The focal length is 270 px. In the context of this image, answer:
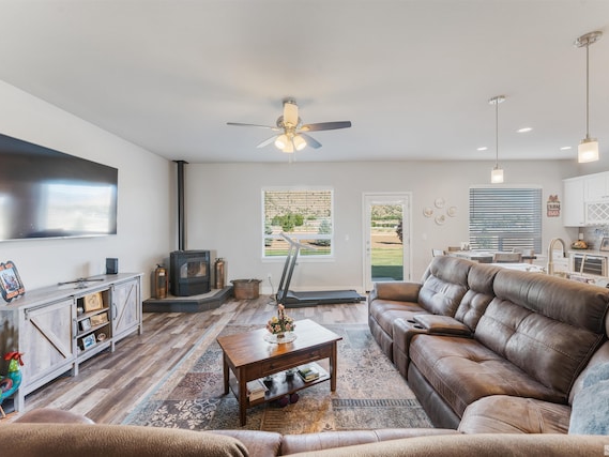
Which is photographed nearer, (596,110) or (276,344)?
(276,344)

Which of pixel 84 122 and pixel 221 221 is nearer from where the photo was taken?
pixel 84 122

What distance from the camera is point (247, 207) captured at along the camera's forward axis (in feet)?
19.3

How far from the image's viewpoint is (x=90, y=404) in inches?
88.3

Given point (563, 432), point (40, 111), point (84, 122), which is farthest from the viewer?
point (84, 122)

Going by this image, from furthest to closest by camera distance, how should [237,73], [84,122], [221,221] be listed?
[221,221], [84,122], [237,73]

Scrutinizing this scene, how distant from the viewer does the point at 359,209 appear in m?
5.84

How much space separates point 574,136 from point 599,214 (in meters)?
2.09

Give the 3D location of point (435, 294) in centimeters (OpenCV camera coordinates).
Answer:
(154, 78, 320)

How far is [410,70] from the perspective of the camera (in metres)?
2.33

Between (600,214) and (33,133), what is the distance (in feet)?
28.4

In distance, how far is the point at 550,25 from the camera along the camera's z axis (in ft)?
5.91

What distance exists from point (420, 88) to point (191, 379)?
3572mm

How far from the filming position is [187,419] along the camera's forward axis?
2.06m

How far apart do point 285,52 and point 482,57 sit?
1.56 meters

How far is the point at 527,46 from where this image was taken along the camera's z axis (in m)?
2.02

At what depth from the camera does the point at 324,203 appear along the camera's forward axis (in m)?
5.93

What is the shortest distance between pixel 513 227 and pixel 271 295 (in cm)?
537

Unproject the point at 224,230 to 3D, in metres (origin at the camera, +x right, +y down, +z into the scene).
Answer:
(-1.73, 0.04, 5.88)

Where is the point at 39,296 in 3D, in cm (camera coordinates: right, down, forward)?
(-234, 60, 241)

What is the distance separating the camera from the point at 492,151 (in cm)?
499

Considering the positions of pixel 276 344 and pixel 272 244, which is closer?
pixel 276 344

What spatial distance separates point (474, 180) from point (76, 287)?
270 inches
